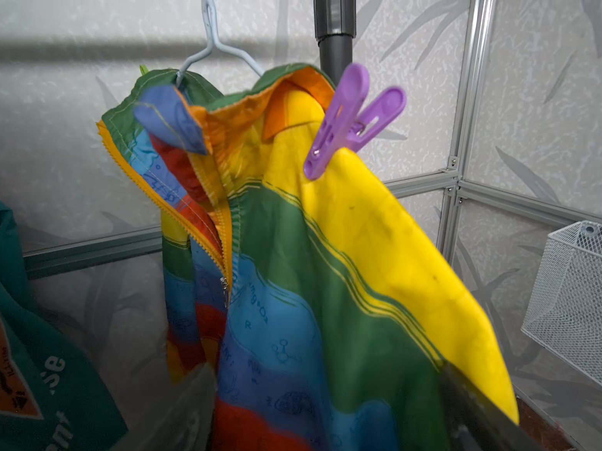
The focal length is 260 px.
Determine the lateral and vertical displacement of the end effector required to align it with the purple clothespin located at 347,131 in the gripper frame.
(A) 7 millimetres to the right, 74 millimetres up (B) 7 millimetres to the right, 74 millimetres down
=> (A) 7 millimetres to the right, 74 millimetres up
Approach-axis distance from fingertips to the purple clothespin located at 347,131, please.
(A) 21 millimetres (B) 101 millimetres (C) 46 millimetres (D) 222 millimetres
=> (C) 46 millimetres
